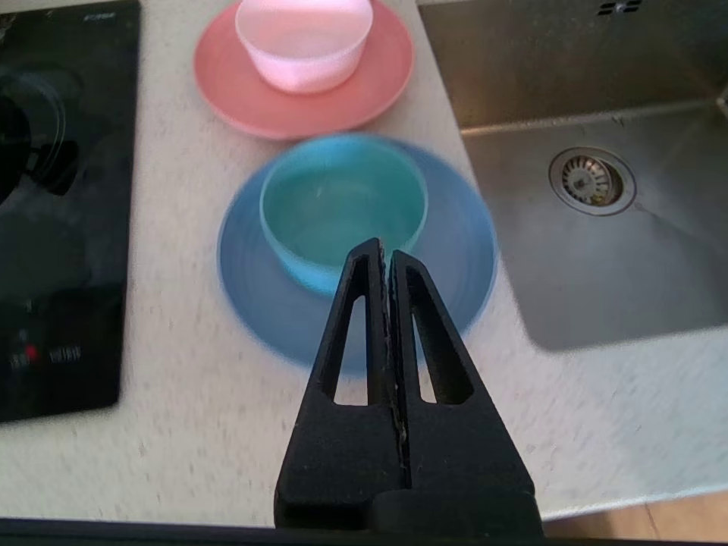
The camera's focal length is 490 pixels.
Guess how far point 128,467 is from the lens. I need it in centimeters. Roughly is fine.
31 cm

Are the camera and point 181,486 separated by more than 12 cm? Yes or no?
Yes

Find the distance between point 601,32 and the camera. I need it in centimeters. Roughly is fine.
63 cm

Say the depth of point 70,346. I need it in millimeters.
333 mm

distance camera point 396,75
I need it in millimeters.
443 mm

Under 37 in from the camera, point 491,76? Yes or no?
Yes

